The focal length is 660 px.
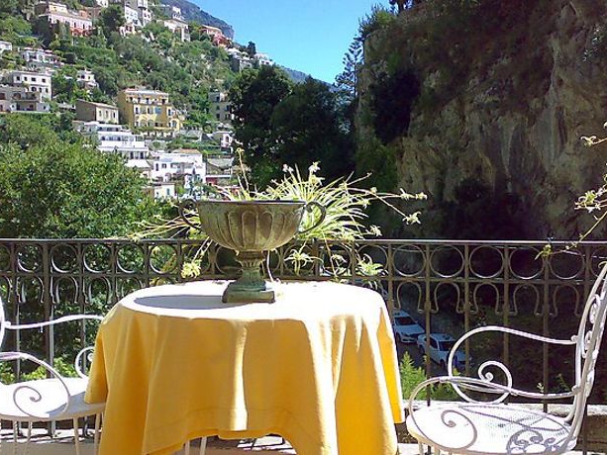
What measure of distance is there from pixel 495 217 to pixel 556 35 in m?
4.05

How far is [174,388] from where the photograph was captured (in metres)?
1.54

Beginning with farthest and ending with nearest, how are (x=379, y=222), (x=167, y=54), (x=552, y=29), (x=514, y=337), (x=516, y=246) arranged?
1. (x=167, y=54)
2. (x=379, y=222)
3. (x=552, y=29)
4. (x=514, y=337)
5. (x=516, y=246)

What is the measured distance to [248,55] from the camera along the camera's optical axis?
2940 inches

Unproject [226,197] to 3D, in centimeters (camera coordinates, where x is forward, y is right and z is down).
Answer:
(254, -30, -12)

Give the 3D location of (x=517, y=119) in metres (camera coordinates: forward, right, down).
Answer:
(15.11, 4.75, -2.41)

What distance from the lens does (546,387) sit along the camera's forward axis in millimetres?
2525

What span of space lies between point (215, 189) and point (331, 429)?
135 cm

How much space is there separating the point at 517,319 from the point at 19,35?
217 feet

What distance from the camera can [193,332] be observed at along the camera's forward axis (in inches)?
61.6

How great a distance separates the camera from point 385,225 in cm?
1771

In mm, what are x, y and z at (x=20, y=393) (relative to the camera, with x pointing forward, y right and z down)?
(2082, -911, 534)

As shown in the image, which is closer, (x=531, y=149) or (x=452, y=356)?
(x=452, y=356)

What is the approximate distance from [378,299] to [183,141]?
5336 cm

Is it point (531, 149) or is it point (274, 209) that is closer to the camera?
point (274, 209)

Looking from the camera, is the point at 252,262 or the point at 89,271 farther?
the point at 89,271

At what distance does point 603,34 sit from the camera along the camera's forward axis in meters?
12.0

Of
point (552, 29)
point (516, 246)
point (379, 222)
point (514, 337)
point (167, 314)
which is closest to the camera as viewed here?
point (167, 314)

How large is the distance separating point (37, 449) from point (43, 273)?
719 mm

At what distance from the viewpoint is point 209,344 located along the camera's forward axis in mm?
1569

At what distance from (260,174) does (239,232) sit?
1854cm

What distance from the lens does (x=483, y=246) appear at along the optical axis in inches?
99.4

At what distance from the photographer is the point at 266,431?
61.9 inches
